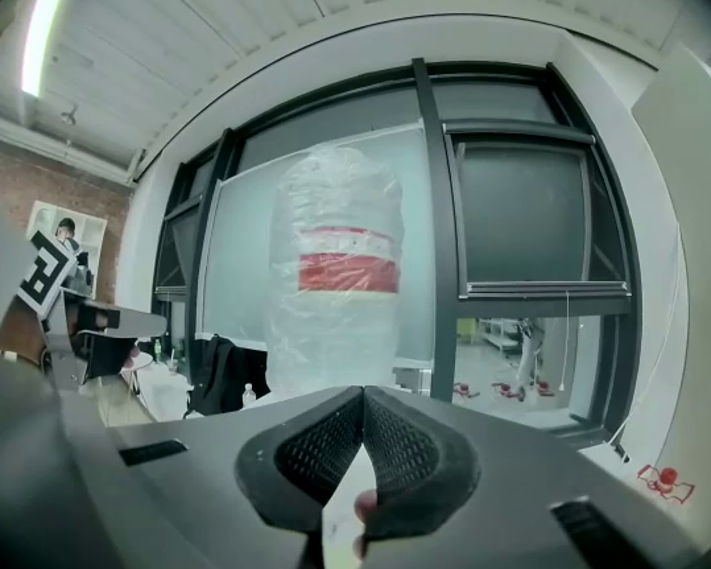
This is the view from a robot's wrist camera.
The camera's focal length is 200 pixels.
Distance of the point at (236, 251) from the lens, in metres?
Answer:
1.226 m
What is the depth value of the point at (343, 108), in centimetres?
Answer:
116.0 cm
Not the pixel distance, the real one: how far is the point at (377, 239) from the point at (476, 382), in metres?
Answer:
1.271 m
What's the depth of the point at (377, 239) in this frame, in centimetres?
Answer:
31.4 cm
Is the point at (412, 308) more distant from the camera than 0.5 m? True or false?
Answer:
True
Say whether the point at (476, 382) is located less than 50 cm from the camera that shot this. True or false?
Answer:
False
